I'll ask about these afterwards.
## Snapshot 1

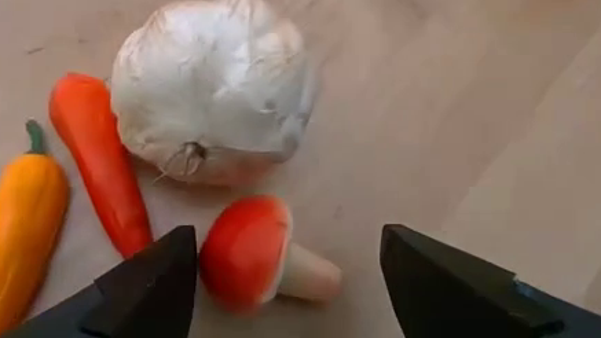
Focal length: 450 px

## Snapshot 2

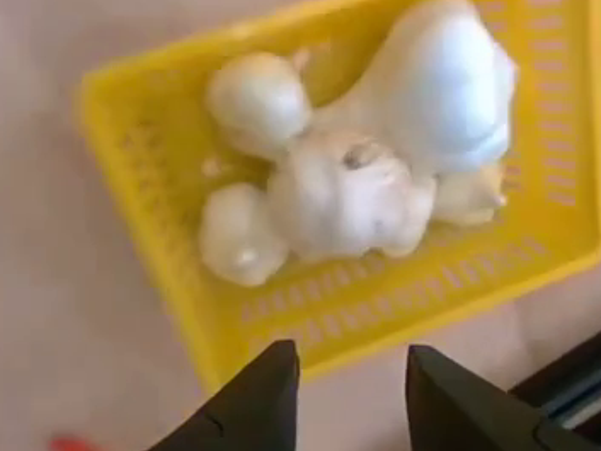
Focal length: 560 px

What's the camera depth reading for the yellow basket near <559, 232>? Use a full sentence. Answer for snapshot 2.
The depth of the yellow basket near <559, 232> is 21.5 centimeters.
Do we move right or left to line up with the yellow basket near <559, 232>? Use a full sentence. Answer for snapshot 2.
Compared with the jaws, the yellow basket near <559, 232> is off to the right.
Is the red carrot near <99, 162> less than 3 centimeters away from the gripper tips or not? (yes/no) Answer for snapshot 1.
No.
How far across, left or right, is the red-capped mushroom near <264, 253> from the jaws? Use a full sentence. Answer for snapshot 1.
The TCP must translate sideways to align with the red-capped mushroom near <264, 253>, by 0.6 centimeters to the left.
